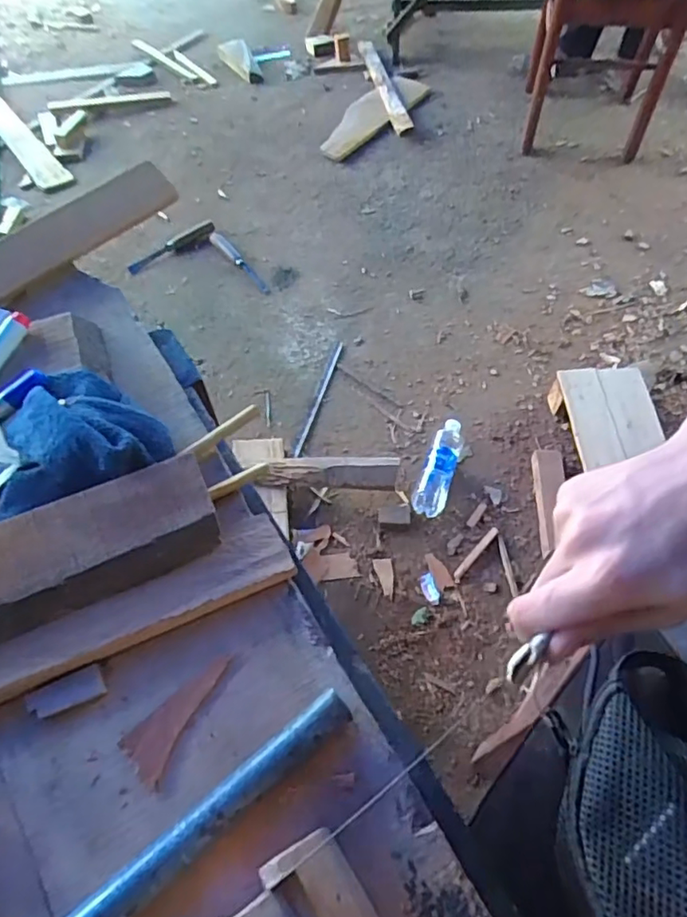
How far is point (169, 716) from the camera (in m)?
0.34
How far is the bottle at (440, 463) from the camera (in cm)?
117.2
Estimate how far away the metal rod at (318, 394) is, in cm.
130.7
